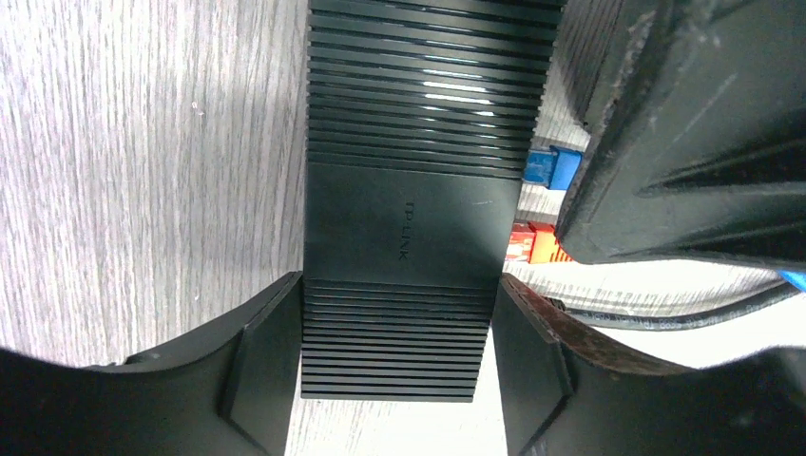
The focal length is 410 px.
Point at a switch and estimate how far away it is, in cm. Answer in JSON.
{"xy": [403, 218], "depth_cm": 12.3}
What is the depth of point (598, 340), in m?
0.082
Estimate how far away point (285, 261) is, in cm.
15.7
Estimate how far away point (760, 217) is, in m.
0.078
